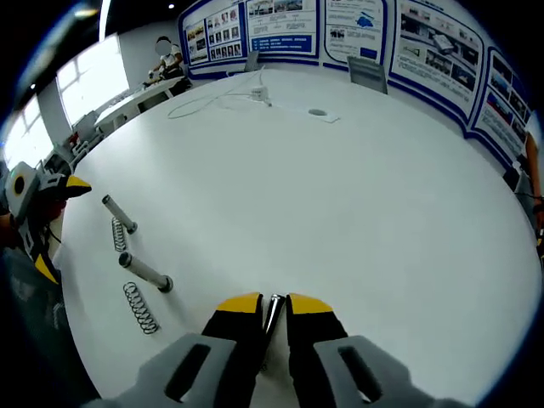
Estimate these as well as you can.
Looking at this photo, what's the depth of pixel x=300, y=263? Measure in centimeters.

14.6

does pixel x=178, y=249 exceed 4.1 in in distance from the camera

Yes.

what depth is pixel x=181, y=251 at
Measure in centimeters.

15.4

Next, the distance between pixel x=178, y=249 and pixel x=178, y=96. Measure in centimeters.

77.4

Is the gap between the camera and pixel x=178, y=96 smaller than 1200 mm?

Yes.

